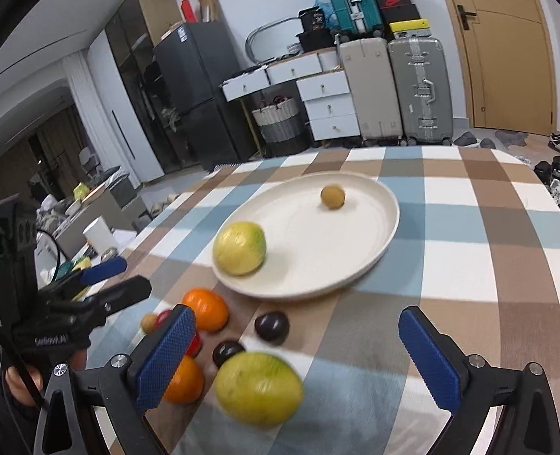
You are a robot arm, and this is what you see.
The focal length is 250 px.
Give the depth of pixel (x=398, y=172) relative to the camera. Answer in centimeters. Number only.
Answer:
31.2
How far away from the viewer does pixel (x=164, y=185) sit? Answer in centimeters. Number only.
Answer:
277.7
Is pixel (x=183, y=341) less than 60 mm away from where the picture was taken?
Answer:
Nope.
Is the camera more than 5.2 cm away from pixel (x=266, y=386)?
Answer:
Yep.
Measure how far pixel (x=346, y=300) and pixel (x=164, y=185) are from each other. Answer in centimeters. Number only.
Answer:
304.3
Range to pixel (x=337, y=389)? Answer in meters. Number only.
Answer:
0.127
